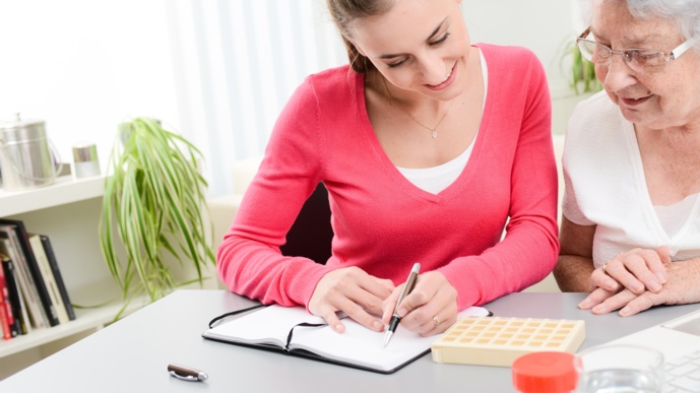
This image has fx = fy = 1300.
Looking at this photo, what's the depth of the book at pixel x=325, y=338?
Close to 135.3 cm.
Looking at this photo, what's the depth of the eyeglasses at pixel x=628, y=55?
Close to 144.0 cm.
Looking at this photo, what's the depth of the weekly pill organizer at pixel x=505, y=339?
Close to 127.1 cm.
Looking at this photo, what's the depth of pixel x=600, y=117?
Close to 163.3 cm.
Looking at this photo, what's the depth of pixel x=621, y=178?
Close to 158.5 cm.
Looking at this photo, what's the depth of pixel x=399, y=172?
Close to 163.5 cm.
